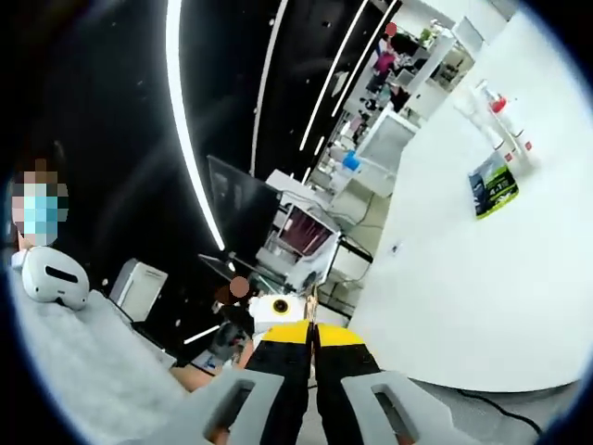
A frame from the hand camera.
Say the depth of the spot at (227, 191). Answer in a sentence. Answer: The estimated depth of the spot at (227, 191) from the camera is 32.1 inches.
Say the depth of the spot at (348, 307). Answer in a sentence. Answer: The estimated depth of the spot at (348, 307) from the camera is 80.8 inches.
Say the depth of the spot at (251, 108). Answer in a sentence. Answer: The estimated depth of the spot at (251, 108) from the camera is 103.9 inches.
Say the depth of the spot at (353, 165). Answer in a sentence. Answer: The estimated depth of the spot at (353, 165) from the camera is 117.5 inches.
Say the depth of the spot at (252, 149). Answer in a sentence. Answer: The estimated depth of the spot at (252, 149) from the camera is 140.7 inches.
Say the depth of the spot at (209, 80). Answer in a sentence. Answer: The estimated depth of the spot at (209, 80) from the camera is 62.1 inches.
